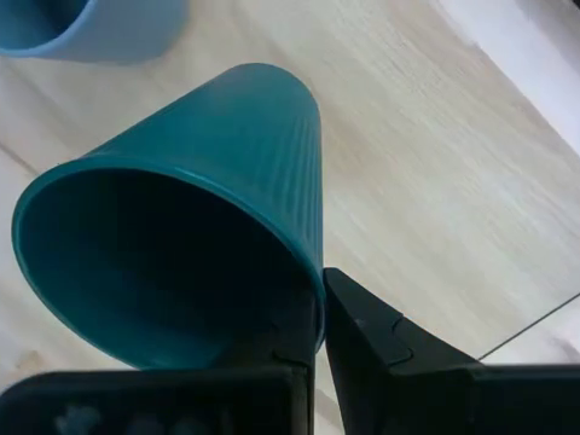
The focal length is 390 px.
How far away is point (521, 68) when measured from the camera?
24.3cm

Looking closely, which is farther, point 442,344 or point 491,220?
point 491,220

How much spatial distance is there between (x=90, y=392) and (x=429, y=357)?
49mm

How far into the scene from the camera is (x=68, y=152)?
308mm

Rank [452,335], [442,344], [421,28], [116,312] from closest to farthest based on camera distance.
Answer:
[442,344] → [116,312] → [421,28] → [452,335]

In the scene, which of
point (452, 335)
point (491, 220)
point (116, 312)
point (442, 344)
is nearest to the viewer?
point (442, 344)

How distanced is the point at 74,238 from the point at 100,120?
157 millimetres

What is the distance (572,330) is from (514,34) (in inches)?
7.42

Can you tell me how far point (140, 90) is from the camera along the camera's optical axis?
0.24 metres

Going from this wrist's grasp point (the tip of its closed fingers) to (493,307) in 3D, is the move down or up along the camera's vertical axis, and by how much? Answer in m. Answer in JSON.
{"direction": "down", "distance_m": 0.039}

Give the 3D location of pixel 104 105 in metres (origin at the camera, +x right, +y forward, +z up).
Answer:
(-0.116, 0.244, 0.070)

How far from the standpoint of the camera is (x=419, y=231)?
0.788ft

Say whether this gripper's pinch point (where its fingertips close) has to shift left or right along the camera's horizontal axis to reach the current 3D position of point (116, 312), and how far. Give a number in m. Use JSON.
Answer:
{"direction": "left", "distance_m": 0.064}

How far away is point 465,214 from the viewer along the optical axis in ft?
0.76

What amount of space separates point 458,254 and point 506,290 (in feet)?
0.13

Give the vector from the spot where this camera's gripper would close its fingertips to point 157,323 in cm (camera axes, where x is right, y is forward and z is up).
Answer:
(-5.4, 2.0, -1.7)

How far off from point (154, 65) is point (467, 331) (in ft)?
0.84

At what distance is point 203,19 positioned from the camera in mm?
222

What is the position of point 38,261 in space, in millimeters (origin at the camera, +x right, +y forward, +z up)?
(-66, 102, -12)

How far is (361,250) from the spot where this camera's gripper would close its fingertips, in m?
0.14

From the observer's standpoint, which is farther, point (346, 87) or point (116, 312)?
point (346, 87)

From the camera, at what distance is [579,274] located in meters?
0.23

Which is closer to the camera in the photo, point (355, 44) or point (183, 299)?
point (183, 299)

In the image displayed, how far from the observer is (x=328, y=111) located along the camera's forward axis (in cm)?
22.7

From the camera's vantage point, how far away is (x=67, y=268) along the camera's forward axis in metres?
0.11

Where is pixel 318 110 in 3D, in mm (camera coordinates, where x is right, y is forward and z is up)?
(16, 226, 61)

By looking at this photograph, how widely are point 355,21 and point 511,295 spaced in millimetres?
188
